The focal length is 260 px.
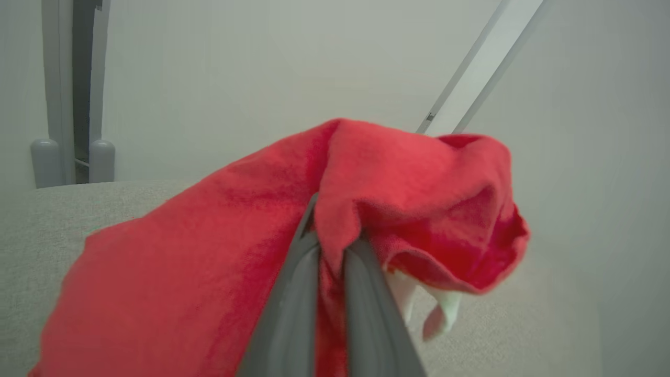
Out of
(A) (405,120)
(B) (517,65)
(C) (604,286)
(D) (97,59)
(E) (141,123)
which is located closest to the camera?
(D) (97,59)

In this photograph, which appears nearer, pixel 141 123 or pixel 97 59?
pixel 97 59

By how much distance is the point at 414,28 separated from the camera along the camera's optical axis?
0.725 metres

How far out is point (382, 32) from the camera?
672 mm

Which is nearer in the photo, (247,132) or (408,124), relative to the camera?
(247,132)

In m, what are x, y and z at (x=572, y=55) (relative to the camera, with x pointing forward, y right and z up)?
(0.659, 0.654, 0.359)

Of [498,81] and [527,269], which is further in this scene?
[498,81]

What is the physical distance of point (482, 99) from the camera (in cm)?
86.9

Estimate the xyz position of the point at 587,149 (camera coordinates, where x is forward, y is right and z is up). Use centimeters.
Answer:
(65.3, 68.2, 10.1)

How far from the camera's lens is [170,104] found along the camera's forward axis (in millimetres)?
492

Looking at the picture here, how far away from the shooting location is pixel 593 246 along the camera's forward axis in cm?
66.0

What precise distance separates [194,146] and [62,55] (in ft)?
0.853

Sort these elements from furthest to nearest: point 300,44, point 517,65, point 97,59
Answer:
1. point 517,65
2. point 300,44
3. point 97,59

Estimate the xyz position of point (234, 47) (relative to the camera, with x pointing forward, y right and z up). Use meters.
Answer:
(0.494, -0.194, 0.273)

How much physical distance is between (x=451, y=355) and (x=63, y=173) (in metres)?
0.682

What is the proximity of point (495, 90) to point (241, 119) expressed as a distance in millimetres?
812

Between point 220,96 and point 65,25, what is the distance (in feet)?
0.820

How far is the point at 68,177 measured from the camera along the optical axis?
0.463 meters

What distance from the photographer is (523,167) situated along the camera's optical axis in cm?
78.5

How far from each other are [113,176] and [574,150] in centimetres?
112.7

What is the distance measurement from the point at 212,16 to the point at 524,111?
2.875ft

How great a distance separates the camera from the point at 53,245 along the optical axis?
0.647ft

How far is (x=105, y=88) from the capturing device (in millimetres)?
415
